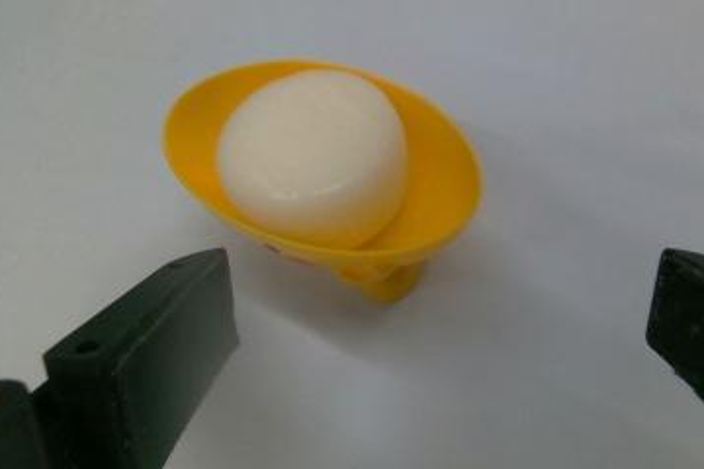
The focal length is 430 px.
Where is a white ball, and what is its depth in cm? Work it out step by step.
Location: (313, 141)
Endpoints: (218, 159), (405, 159)
Apparent size = 405 - 218 = 187 px
Actual size ~ 6.4 cm
Depth = focal length * actual size / apparent size = 430 * 6.4 / 187 = 14.7 cm
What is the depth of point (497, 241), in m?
0.185
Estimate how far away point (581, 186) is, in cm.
19.2
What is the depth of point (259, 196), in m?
0.135
